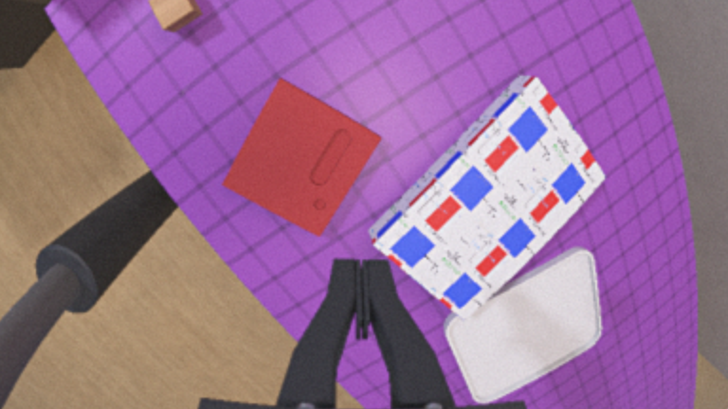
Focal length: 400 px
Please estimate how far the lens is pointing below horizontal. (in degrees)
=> 70 deg
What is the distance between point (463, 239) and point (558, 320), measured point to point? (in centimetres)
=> 22 cm
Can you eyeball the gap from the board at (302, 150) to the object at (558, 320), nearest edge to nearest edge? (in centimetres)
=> 18 cm
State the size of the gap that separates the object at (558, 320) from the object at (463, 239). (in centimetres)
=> 1 cm
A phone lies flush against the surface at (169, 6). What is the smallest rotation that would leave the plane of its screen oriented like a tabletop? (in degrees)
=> 0 deg
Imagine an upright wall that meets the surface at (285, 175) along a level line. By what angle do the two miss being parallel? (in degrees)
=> 90 deg
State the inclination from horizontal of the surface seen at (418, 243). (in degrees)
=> 0 deg
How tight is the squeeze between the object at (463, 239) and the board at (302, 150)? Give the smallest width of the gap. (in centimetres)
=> 4 cm
